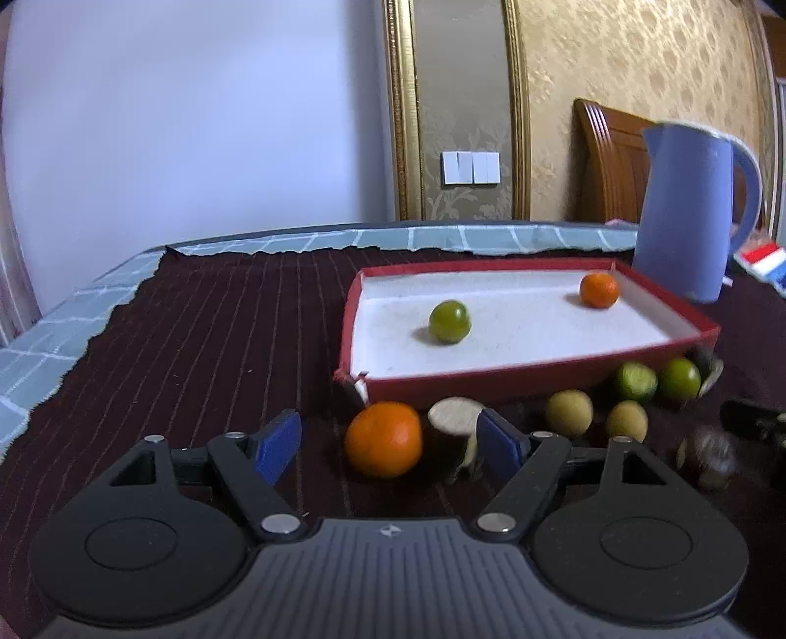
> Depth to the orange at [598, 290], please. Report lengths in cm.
The camera is 33.4 centimeters from the orange at [598, 290].
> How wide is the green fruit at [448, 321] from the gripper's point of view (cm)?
Roughly 3.6 centimeters.
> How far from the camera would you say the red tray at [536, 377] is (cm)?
22.2 centimeters, roughly.
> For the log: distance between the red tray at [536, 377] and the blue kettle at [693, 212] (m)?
It comes to 0.352 meters.
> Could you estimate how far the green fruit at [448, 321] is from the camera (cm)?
The depth is 29.4 centimeters.
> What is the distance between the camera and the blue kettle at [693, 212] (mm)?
326 millimeters.
